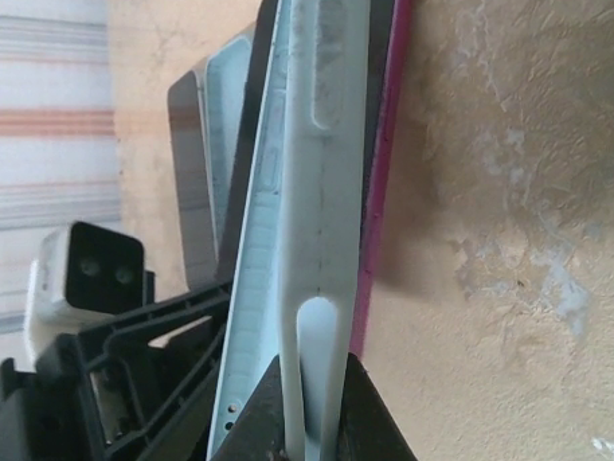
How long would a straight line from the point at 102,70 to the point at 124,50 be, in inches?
About 5.5 inches.
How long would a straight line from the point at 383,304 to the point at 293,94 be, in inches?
About 5.7 inches.
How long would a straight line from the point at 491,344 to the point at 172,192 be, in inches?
About 12.3 inches.
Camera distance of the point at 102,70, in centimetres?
About 63.9 centimetres.
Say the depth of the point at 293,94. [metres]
About 0.066 metres.
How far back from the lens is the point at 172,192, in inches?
About 16.4 inches.
